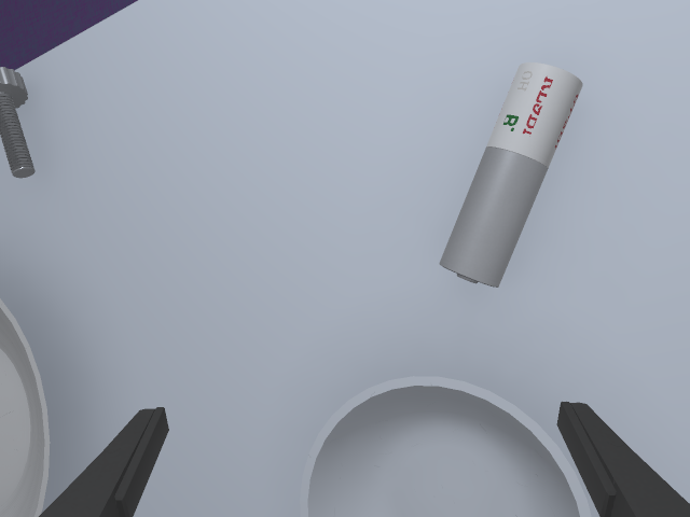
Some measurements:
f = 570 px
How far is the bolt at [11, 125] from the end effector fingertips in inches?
9.5

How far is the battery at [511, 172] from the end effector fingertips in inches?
3.9

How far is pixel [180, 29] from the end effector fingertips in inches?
8.1

